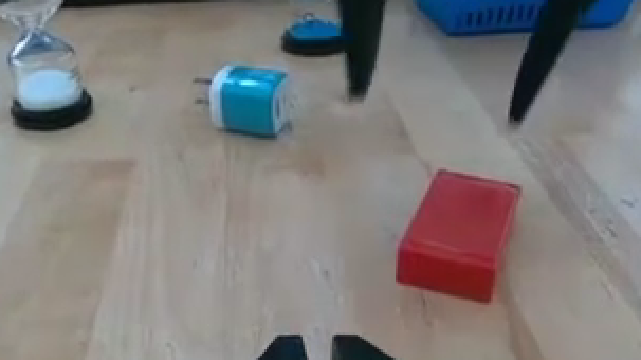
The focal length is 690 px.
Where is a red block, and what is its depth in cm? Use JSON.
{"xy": [451, 248], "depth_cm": 24.0}
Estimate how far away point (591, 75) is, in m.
0.406
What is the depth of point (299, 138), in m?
0.354
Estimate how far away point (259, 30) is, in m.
0.502
